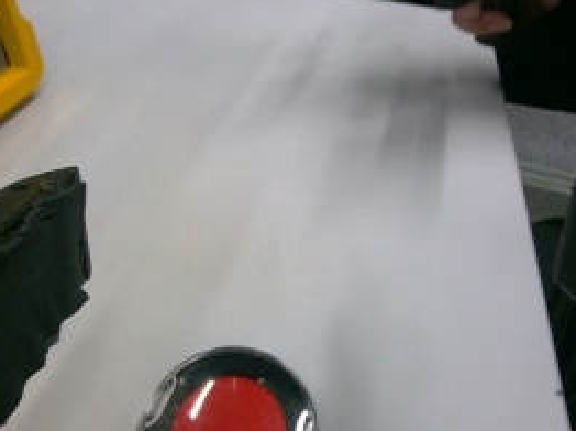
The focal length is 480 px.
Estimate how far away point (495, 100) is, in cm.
35.9
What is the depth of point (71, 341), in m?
0.20
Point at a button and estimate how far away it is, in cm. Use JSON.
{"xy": [231, 403], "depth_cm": 17.3}
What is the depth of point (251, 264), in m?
0.23
